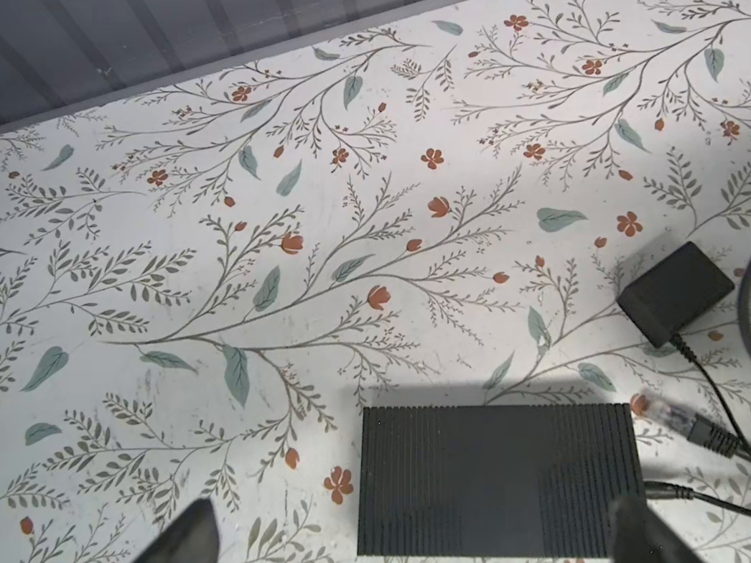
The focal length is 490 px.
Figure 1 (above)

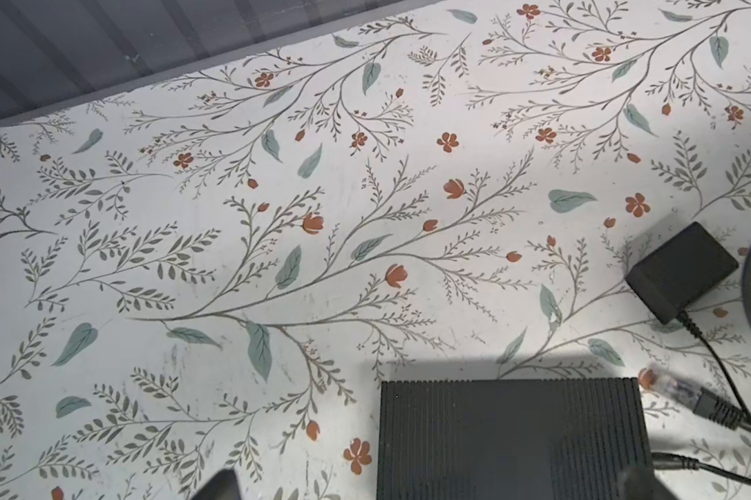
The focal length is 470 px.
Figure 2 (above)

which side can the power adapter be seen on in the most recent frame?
Right.
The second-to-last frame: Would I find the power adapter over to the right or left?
Right.
